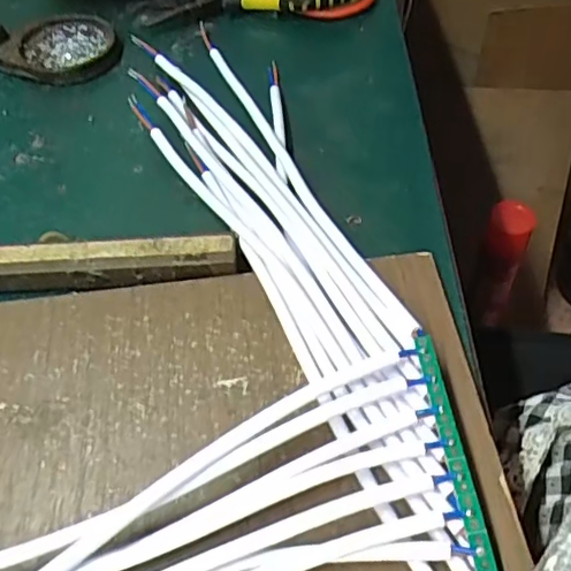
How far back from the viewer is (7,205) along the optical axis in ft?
1.171

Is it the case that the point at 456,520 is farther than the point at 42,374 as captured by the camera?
No

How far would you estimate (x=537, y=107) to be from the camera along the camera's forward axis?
2.987 feet

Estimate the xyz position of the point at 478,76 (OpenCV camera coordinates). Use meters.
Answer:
(0.268, -0.290, 0.883)

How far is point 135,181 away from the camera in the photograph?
369 mm

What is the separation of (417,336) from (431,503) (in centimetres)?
6.8

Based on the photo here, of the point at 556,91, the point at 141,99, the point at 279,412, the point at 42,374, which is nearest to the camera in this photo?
the point at 279,412

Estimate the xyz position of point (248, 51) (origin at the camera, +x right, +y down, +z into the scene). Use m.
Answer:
(-0.025, -0.156, 0.427)

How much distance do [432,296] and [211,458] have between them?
0.128 metres

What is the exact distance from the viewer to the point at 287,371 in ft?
0.932

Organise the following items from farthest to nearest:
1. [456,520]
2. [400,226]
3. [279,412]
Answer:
[400,226] > [279,412] > [456,520]

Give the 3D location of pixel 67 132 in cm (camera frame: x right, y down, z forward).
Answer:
(-13.0, -9.2, 39.0)

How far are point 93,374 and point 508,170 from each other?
2.718ft

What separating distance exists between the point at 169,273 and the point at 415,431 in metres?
0.138

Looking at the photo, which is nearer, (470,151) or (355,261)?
(355,261)

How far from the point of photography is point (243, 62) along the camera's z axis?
41.7 centimetres

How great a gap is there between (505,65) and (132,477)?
31.40 inches

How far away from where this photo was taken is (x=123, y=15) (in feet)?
1.508

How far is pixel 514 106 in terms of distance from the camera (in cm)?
91.1

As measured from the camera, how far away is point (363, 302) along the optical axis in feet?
0.948

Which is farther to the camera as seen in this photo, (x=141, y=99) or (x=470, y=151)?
(x=470, y=151)

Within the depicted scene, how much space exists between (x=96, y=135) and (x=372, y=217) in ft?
0.570

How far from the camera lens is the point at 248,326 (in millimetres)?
298
